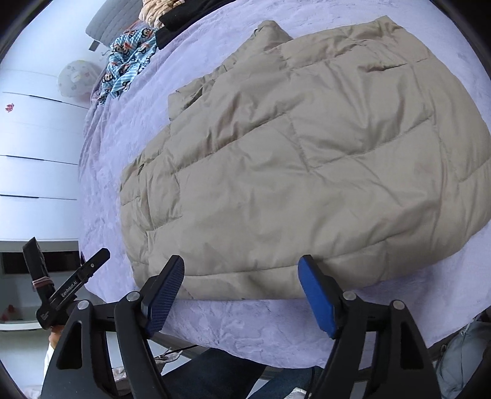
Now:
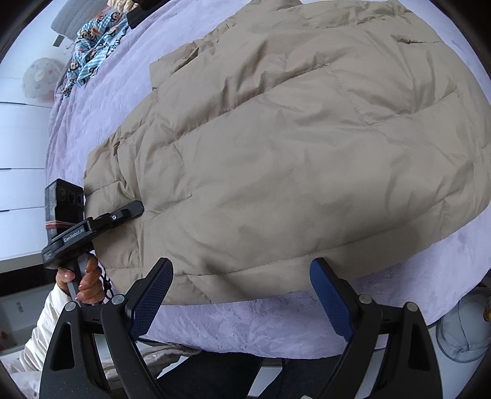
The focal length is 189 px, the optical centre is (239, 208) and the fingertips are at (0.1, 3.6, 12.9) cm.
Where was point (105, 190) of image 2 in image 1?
[132, 203]
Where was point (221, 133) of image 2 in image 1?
[204, 172]
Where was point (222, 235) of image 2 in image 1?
[194, 248]
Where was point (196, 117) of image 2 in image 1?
[189, 156]
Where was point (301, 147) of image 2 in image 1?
[249, 190]
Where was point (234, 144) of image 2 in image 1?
[207, 183]
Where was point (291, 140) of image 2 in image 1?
[244, 183]
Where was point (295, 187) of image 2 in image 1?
[241, 220]
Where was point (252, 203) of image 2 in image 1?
[212, 227]
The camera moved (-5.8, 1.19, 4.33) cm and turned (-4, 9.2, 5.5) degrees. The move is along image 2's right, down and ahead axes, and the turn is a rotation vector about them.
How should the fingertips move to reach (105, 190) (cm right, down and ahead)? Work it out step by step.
In image 1: (132, 203)
Lens distortion: too large to triangulate
Depth ≈ 20.8 cm
Right of the camera ≈ -18.2 cm
Down from the camera ≈ -2.4 cm
Offset = (right, down, depth) − fingertips = (-18.2, -2.4, 20.8) − (0.1, 3.6, 12.9) = (-18.3, -6.0, 7.9) cm
Would the fingertips close on that exact spot? no
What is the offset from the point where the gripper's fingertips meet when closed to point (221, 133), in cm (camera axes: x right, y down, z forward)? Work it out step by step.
In image 1: (204, 172)
Lens distortion: small
With the camera's turn undone = (204, 172) rotated by (4, -9.2, -5.5) degrees = (166, 161)
Disparity in x = 166 − 221 = -55 px
Pixels from centre = 166 − 239 = -73 px
Depth = (focal length × move right − pixels from centre × move ahead) ÷ disparity = (189 × (-5.8) − (-73) × 4.33) ÷ (-55) = (-1096.2 − (-316.09)) ÷ (-55) = -780.11 ÷ (-55) = 14.2 cm
Right of the camera ≈ -1.5 cm
Down from the camera ≈ -6.0 cm
Offset = (right, down, depth) − fingertips = (-1.5, -6.0, 14.2) − (0.1, 3.6, 12.9) = (-1.6, -9.6, 1.3) cm
Would the fingertips close on that exact spot? no
